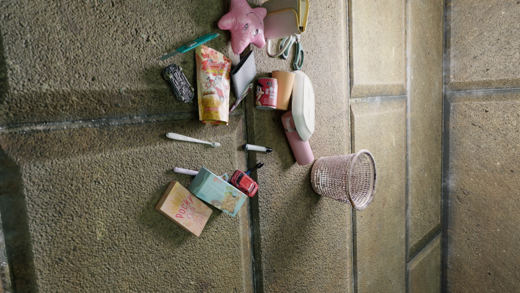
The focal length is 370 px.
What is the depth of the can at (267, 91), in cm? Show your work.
Edges: (266, 77), (266, 109)
Actual size across the view ≈ 10.1 cm
Size in the image = 109 − 77 = 32 px
Distance = focal length × actual size / size in the image = 370 × 10.1 / 32 = 116.8 cm
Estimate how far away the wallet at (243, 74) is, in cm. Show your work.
Edges: (252, 50), (236, 98)
Actual size across the view ≈ 15.3 cm
Size in the image = √((252 − 236)² + (98 − 50)²) = 51 px
Distance = focal length × actual size / size in the image = 370 × 15.3 / 51 = 111.0 cm
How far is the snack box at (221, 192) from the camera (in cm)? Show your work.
Edges: (194, 177), (240, 208)
Actual size across the view ≈ 15.5 cm
Size in the image = √((240 − 194)² + (208 − 177)²) = 55 px
Distance = focal length × actual size / size in the image = 370 × 15.5 / 55 = 104.3 cm
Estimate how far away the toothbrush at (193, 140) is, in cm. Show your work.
Edges: (165, 134), (220, 145)
Actual size across the view ≈ 15.2 cm
Size in the image = √((220 − 165)² + (145 − 134)²) = 56 px
Distance = focal length × actual size / size in the image = 370 × 15.2 / 56 = 100.4 cm
